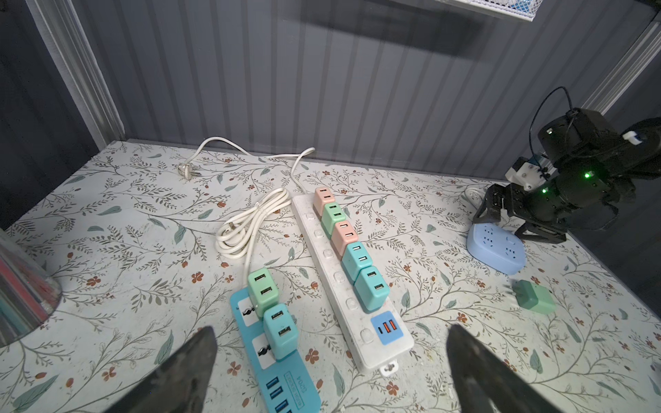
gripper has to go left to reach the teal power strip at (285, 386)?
yes
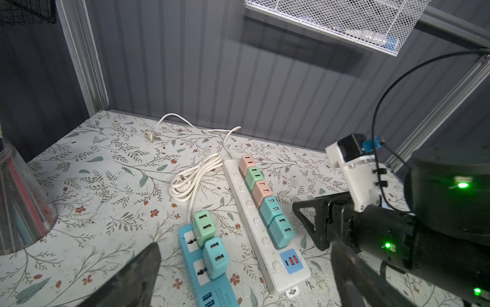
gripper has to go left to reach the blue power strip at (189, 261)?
yes
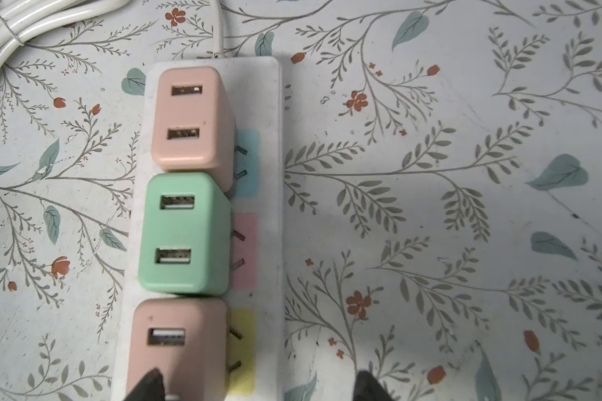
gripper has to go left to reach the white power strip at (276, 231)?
no
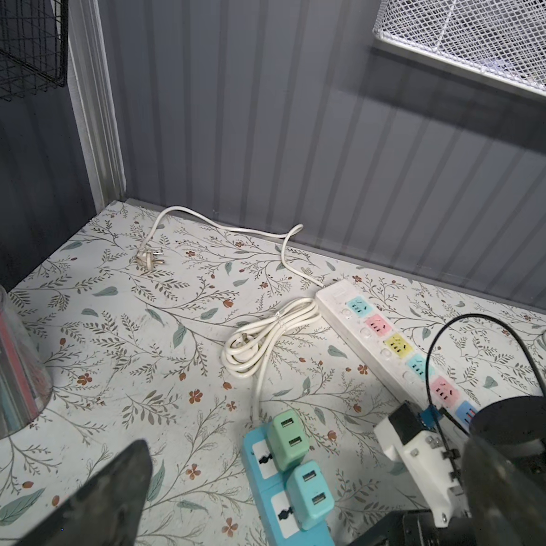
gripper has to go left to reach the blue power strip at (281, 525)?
yes
